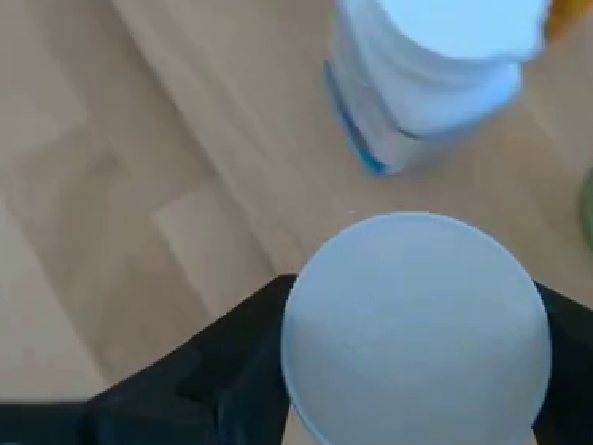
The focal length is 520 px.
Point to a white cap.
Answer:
(415, 345)

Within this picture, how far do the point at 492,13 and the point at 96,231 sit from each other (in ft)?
0.585

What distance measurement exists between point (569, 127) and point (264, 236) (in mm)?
122

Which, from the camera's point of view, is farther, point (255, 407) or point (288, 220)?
point (288, 220)

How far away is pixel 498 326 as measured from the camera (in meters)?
0.082

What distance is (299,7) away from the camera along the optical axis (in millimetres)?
190

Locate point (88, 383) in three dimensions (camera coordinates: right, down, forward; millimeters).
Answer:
(-82, 64, 215)

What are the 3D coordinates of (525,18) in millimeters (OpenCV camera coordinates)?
(48, -43, 103)

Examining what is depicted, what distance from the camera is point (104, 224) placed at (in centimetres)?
22.4

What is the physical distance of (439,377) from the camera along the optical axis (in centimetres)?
8.3

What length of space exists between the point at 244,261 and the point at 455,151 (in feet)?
0.322

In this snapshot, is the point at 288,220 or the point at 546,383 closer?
the point at 546,383

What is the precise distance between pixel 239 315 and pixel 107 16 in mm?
198

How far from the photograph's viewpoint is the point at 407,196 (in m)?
0.181

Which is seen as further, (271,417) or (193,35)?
(193,35)

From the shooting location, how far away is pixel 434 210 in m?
0.181

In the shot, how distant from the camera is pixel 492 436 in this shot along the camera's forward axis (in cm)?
8.0

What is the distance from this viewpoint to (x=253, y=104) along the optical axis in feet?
0.605
